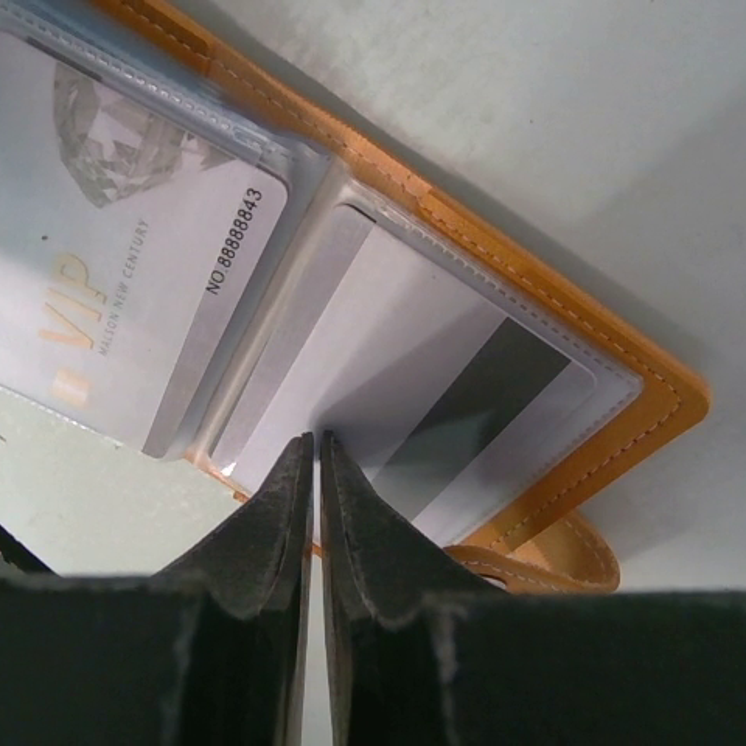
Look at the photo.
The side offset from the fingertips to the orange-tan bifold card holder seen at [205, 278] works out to 21 mm left.
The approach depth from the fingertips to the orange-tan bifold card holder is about 13 mm.
